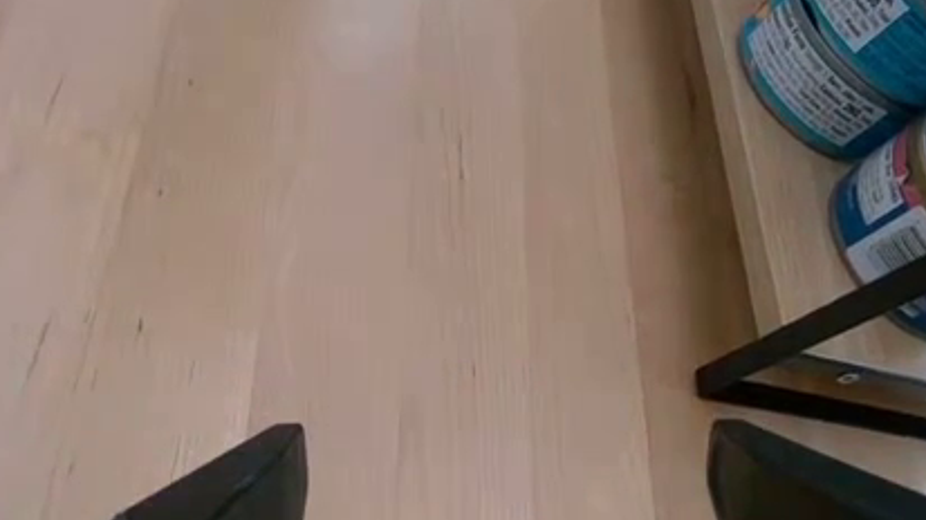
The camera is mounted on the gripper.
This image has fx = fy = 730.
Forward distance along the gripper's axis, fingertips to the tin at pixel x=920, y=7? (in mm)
171

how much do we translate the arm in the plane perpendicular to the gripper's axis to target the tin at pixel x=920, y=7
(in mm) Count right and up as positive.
(151, 72)

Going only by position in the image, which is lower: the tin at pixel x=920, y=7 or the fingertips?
the fingertips

